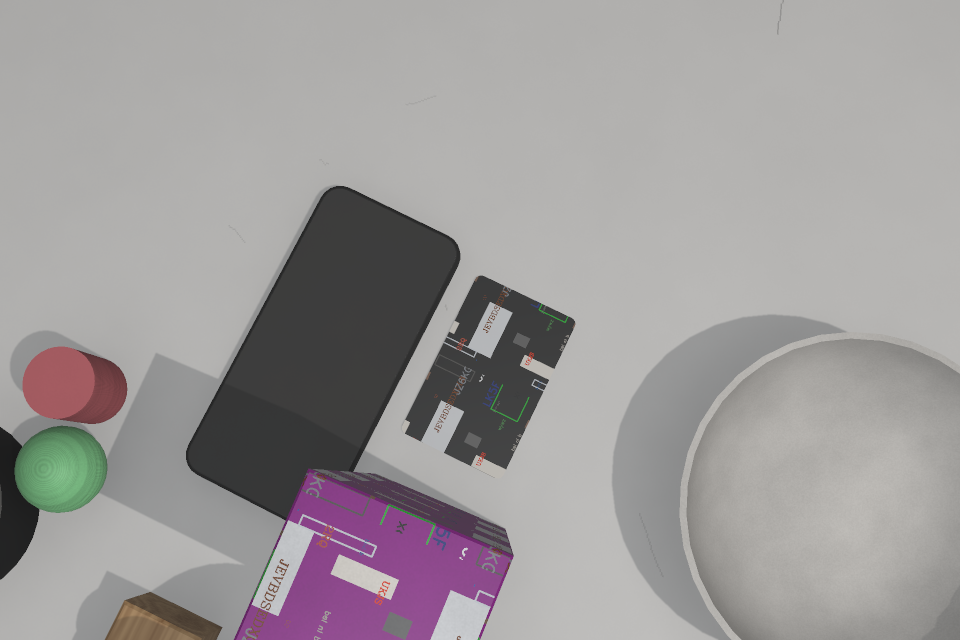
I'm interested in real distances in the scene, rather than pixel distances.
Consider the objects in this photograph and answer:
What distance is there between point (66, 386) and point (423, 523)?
23.0cm

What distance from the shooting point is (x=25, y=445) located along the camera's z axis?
0.473 m

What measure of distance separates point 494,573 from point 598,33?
12.61 inches

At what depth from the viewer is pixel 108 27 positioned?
53.7cm

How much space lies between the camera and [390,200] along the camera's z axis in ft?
1.711

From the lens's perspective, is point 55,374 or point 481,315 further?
point 481,315

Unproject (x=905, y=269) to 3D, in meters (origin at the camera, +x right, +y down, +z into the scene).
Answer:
(0.209, -0.025, 0.514)

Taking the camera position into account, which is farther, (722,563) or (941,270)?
(941,270)

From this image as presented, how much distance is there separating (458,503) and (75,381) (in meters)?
0.183

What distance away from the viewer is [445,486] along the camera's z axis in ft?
1.640

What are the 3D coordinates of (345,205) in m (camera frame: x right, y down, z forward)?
(-0.066, -0.056, 0.513)

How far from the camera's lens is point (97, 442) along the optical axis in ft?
1.593

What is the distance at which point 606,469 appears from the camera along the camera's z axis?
1.641 ft

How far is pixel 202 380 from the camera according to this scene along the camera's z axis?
509 mm

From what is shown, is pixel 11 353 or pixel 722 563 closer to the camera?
pixel 722 563

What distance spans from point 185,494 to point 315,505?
0.692ft

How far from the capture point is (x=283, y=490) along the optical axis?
492mm
